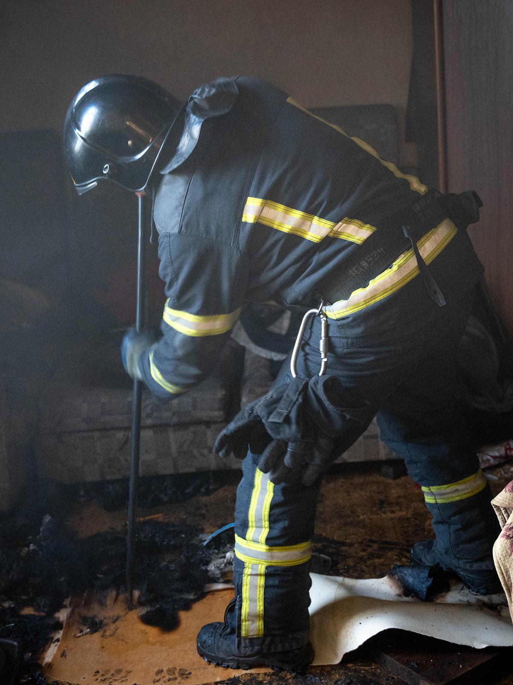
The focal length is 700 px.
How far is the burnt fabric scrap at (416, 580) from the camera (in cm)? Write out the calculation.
Endpoints: (389, 576), (449, 578)
Real span: about 19.1 cm
Span in the image = sqrt((449 - 389)^2 + (578 - 576)^2) = 60 px
Distance = focal length * real span / span in the image = 700 * 19.1 / 60 = 222.8 cm
